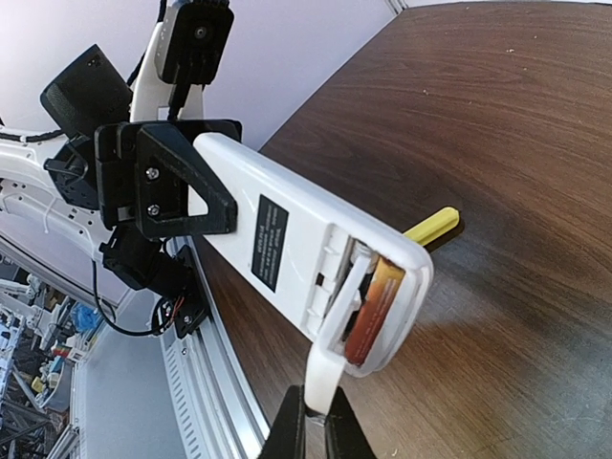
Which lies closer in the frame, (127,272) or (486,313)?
(486,313)

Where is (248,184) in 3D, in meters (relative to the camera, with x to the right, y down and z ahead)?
(-0.024, -0.017, 0.125)

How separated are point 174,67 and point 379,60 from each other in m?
0.486

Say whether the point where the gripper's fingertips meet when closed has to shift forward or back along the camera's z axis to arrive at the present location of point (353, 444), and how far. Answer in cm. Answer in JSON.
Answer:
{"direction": "back", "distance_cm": 3.1}

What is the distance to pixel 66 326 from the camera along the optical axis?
0.943 meters

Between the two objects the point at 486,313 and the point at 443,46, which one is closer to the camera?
the point at 486,313

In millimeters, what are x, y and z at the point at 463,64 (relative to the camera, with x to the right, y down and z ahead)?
(216, -231, 384)

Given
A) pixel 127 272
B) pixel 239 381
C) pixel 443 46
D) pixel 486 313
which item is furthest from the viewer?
pixel 443 46

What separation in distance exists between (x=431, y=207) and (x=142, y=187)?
249mm

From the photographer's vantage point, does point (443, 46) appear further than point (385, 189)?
Yes

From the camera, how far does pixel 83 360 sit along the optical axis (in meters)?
0.649

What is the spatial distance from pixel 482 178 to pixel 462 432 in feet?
0.722

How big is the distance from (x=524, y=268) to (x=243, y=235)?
0.678 feet

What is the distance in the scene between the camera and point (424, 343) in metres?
0.230

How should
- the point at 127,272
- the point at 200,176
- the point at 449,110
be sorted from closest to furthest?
the point at 200,176, the point at 449,110, the point at 127,272

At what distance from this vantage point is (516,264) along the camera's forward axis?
21.5 cm

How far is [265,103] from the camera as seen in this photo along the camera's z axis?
2.115 ft

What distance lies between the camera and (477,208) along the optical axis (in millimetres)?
263

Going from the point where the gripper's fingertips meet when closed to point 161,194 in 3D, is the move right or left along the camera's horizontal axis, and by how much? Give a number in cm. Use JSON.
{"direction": "left", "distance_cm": 8.4}

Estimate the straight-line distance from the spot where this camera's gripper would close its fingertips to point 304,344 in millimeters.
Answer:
216

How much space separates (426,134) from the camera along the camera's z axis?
356mm

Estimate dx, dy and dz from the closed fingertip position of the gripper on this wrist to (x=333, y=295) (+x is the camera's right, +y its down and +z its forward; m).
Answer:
(0.006, -0.031, 0.017)

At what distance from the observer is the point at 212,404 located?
1.059 feet

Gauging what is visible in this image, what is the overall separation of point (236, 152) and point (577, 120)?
1.044ft

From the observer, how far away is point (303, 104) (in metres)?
0.620

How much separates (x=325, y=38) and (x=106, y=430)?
0.916 m

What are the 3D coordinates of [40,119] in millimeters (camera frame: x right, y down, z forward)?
(-497, -200, 429)
